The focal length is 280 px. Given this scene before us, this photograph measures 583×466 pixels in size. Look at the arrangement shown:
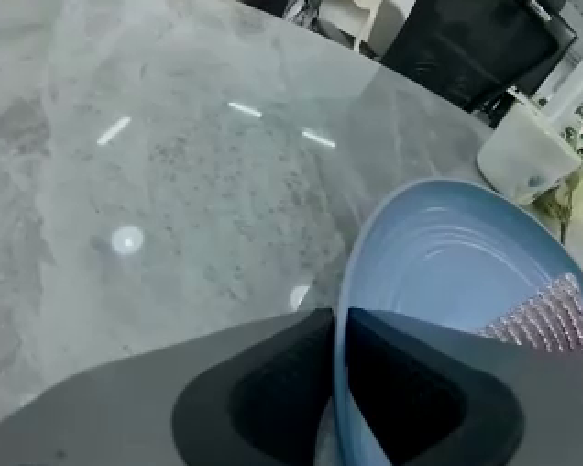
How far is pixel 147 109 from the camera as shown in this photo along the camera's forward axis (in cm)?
16.4

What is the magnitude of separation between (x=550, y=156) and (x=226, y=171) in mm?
301

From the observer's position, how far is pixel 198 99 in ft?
0.606

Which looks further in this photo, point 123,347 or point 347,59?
point 347,59

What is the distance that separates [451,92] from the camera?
2.154 feet

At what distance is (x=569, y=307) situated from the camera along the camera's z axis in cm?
10.3

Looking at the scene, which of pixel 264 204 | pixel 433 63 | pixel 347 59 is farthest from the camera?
pixel 433 63

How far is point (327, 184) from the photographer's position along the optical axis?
0.587 feet

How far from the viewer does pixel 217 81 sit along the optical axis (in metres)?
0.205

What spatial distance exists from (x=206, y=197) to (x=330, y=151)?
10.2 centimetres

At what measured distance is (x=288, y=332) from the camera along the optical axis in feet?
0.311

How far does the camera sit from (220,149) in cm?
16.6

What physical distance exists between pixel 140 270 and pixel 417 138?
0.903 feet

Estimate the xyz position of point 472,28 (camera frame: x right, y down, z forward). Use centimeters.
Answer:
(42.3, -47.8, 45.2)

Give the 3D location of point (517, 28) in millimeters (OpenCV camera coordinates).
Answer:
(555, -491, 421)

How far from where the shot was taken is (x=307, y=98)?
235mm

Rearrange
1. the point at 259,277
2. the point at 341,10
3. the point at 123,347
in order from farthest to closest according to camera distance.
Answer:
the point at 341,10 → the point at 259,277 → the point at 123,347

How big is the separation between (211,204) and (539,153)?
0.990ft

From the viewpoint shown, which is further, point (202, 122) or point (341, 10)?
point (341, 10)

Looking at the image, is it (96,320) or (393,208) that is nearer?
(96,320)

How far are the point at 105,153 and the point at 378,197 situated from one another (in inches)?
6.83

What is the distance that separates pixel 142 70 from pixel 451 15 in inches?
25.52

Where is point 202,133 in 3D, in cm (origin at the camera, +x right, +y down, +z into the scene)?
(-5.8, -6.2, 16.8)
